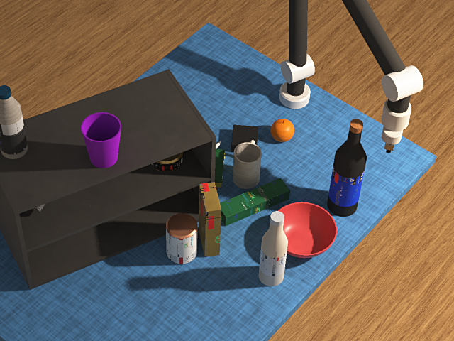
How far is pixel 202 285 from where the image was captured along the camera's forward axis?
2.53 meters

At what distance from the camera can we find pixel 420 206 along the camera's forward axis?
383.7 centimetres

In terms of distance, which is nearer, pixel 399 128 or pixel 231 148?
pixel 399 128

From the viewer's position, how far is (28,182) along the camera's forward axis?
7.662ft

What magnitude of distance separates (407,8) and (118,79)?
1.27 m

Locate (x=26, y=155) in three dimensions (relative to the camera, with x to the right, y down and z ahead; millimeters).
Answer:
(-446, -32, 2385)

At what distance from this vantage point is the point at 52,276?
2.52 m

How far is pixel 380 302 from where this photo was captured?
3.57 metres

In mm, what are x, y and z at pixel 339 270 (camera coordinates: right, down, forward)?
(382, 339, 3648)

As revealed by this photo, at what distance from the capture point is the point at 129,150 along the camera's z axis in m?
2.40

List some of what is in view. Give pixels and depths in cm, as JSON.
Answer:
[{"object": "box", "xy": [243, 135], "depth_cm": 280.0}, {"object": "cup", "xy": [101, 138], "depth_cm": 238.5}]

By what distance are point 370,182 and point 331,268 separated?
29.0cm

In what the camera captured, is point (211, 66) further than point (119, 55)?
No

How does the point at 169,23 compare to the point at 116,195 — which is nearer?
the point at 116,195

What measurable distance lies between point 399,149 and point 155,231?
2.269 feet

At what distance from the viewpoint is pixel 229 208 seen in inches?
103.74

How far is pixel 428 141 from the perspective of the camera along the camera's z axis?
4.04m

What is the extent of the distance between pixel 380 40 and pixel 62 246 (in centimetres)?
89.4
